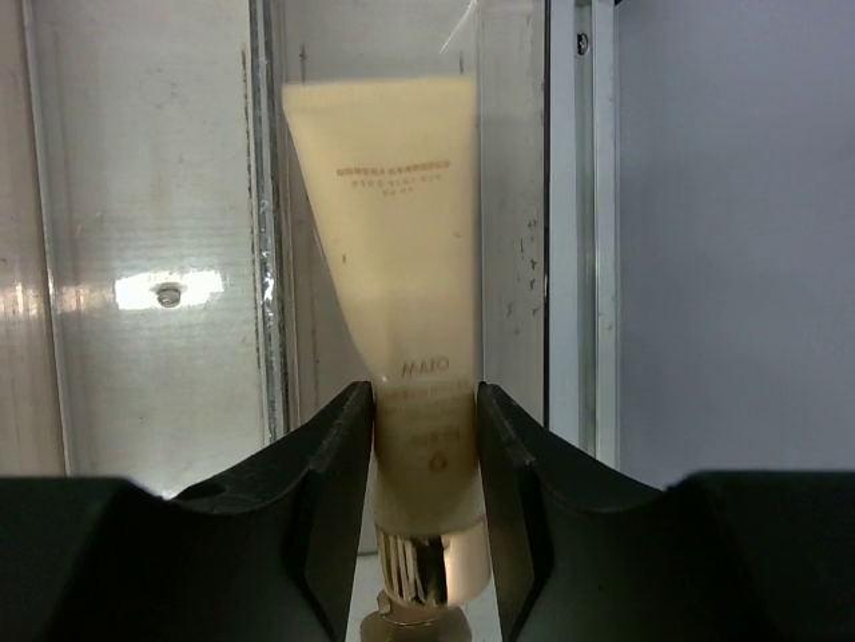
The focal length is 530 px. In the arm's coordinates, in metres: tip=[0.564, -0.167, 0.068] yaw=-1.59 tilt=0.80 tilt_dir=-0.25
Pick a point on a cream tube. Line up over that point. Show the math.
Cream tube: at (384, 147)
Spot straight below the gripper: (423, 392)
Error right in the image ≈ -0.012 m
Error up in the image ≈ 0.065 m
Image right, in the arm's axes = (cos(yaw), sin(yaw)) = (cos(-1.59), sin(-1.59)) = (-0.019, -1.000)
Image up, in the arm's axes = (-sin(yaw), cos(yaw)) = (1.000, -0.019)
Move = error right * image right + error up * image up = -0.012 * (-0.019, -1.000) + 0.065 * (1.000, -0.019) = (0.065, 0.011) m
Target = tip + move = (0.564, -0.167) + (0.065, 0.011) = (0.629, -0.156) m
Length of the move = sqrt(0.065^2 + 0.011^2) = 0.066 m
Already lined up (within 0.02 m)? 0.066 >= 0.02, so no
